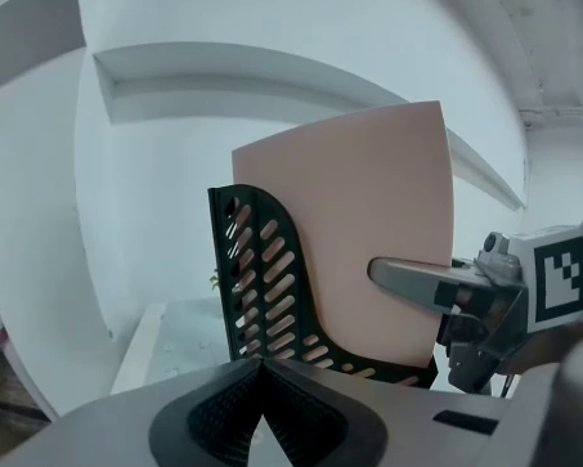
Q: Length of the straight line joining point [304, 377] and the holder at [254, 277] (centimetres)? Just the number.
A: 15.7
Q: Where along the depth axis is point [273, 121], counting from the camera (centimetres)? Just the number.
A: 62.3
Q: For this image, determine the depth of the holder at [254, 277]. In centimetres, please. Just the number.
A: 22.3
